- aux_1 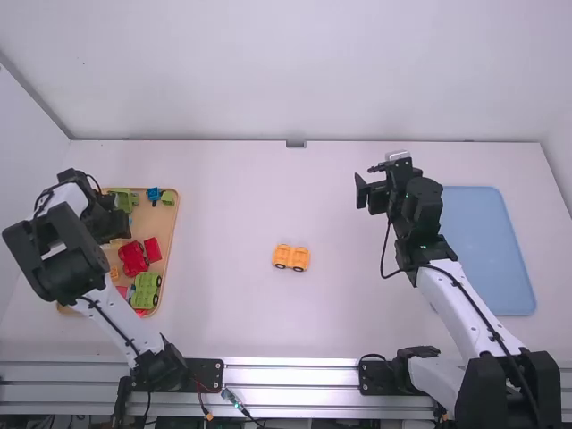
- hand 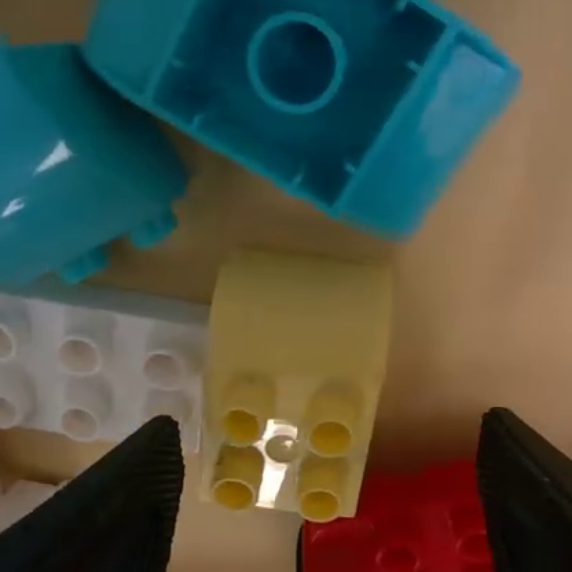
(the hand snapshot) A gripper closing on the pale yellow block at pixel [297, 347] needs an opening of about 30 mm.
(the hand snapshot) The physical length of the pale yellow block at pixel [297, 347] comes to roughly 48 mm.
